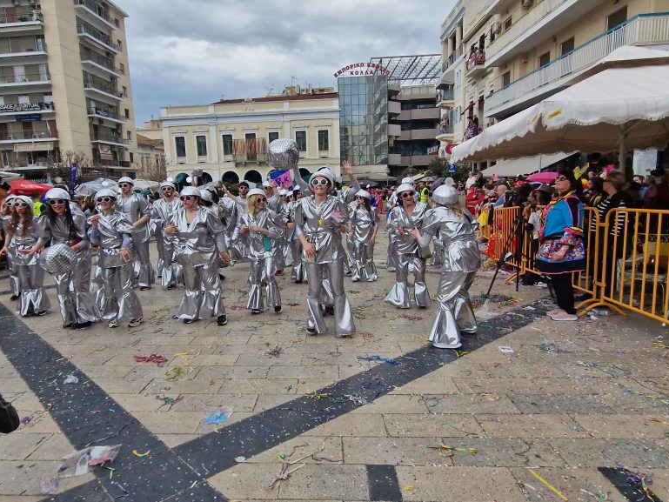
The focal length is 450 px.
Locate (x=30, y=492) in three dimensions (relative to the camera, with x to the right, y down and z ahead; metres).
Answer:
(-1.76, 1.40, 2.52)

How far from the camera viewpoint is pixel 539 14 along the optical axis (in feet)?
65.1

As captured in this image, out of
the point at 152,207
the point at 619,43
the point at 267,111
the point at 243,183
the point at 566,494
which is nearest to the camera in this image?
the point at 566,494

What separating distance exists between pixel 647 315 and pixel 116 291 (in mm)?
6418

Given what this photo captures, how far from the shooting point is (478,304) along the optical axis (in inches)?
255

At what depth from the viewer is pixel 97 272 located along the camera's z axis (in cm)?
586

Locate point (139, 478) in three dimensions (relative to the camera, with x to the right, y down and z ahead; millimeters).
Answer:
(-1171, 1367, 2634)

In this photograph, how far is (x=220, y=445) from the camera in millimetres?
2960

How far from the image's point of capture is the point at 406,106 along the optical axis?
52746 mm

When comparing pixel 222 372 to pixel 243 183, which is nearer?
pixel 222 372

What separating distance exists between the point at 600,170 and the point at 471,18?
2586 cm

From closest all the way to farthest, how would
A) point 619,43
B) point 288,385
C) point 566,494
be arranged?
1. point 566,494
2. point 288,385
3. point 619,43

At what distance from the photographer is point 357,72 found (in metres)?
46.9

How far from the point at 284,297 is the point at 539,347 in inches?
157

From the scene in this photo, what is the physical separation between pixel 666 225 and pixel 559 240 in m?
1.47

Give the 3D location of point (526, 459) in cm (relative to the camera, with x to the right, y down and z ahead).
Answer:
(117, 128, 278)

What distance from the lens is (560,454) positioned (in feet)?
9.31

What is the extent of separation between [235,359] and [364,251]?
4.22 meters

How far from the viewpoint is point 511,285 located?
7.74 meters

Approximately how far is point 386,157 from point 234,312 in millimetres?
45747

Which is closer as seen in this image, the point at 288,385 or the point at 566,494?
the point at 566,494

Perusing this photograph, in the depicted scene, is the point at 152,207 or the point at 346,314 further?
the point at 152,207

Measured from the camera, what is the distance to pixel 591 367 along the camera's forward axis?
416cm
